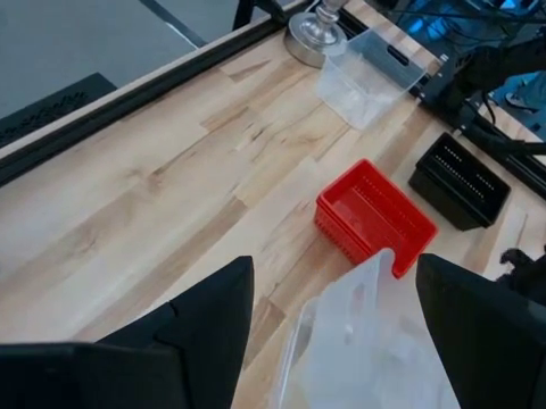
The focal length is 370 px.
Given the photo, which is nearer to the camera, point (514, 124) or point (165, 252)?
point (165, 252)

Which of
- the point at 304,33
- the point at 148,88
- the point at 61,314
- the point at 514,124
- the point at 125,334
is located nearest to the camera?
the point at 125,334

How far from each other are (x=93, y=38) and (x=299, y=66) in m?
1.514

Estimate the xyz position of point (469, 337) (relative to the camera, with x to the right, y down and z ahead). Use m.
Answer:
(0.042, 0.029, 0.075)

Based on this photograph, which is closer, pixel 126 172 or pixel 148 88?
pixel 126 172

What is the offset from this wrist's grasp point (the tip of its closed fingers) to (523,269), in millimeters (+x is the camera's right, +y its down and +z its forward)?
(249, 50, 262)

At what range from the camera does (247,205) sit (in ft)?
1.744

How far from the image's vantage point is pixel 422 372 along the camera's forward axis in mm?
477

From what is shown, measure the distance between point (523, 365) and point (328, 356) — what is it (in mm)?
422

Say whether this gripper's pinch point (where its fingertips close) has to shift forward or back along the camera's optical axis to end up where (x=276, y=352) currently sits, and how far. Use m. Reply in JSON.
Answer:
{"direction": "forward", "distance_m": 0.334}

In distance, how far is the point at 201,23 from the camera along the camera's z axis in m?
2.089

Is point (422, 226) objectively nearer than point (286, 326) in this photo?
No

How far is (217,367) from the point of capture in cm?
7.6

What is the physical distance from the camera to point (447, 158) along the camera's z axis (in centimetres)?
64.0

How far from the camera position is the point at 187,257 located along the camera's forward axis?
0.470m

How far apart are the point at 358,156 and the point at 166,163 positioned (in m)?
0.324

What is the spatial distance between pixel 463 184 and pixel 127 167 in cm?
53.7

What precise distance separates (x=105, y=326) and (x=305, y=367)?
9.12 inches

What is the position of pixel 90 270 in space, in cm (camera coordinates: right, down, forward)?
(-20.6, 7.6, 43.2)

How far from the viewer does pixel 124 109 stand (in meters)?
0.542

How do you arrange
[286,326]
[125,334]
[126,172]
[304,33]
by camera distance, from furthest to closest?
[304,33] → [126,172] → [286,326] → [125,334]

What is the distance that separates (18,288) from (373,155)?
546 millimetres

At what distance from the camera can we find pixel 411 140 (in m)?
0.708

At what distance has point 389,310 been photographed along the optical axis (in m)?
0.510

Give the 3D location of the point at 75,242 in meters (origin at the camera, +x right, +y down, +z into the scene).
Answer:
(-0.228, 0.044, 0.443)

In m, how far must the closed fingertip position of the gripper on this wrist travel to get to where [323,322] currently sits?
0.387

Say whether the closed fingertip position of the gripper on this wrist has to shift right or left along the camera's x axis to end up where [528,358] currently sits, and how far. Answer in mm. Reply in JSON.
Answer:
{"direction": "right", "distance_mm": 24}
